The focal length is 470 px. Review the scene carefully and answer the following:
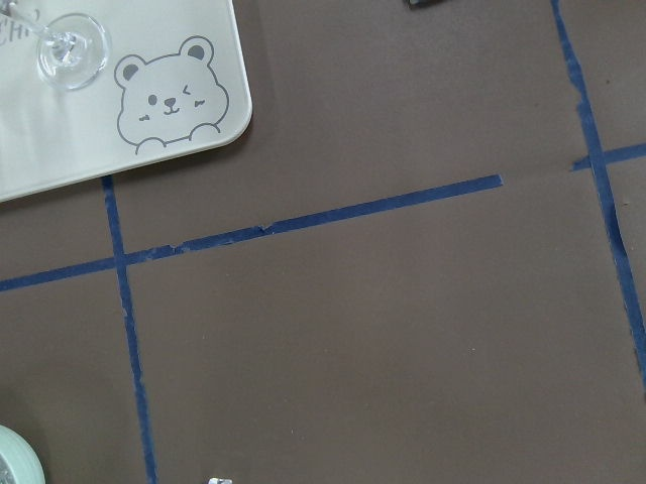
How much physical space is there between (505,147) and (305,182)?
16.1cm

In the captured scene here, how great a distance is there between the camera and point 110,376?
401 millimetres

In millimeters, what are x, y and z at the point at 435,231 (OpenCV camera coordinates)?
(88, -7, 371)

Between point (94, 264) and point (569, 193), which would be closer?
point (569, 193)

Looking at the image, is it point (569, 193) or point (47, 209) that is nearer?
point (569, 193)

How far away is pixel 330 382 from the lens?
1.230ft

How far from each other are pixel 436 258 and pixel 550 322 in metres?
0.097

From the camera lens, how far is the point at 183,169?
0.404m

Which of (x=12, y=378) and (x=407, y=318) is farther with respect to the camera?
(x=12, y=378)

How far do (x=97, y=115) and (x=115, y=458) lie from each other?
11.78 inches

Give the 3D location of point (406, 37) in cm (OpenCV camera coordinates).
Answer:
(6.8, -16.7, 38.5)

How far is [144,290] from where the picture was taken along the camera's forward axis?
402 millimetres

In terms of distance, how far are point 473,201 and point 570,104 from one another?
0.346 feet

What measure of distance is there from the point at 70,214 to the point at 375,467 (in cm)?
33.9

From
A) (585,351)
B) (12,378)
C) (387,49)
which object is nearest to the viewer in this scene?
(585,351)

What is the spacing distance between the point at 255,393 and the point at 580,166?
31.3cm

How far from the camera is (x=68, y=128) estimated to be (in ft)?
1.378

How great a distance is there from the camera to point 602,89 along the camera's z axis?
36.0 cm

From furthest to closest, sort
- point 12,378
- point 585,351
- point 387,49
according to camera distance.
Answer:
1. point 12,378
2. point 387,49
3. point 585,351

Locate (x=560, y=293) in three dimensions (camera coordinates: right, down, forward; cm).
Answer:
(18.0, 4.1, 35.5)

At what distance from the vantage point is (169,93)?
0.408m

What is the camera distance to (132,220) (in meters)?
0.408

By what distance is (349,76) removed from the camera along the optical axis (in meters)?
0.389
